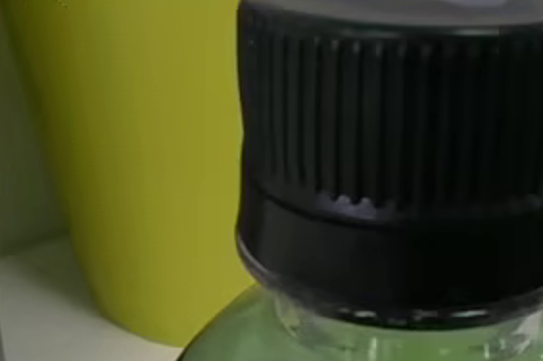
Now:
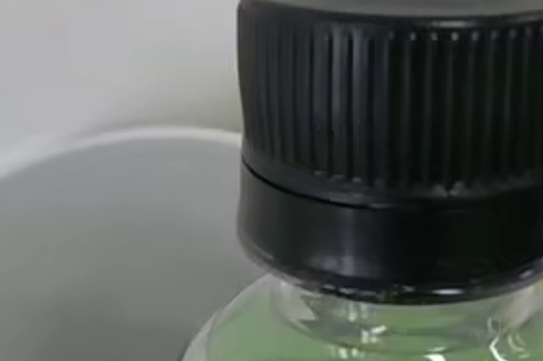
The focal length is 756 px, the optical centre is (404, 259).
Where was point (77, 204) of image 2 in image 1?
out of view
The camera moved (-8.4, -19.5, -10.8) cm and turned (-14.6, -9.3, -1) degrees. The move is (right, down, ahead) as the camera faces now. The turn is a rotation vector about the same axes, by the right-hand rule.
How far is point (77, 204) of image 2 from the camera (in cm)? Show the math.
Same point in image 1: out of view, so can't triangulate
Estimated depth: about 35.3 cm
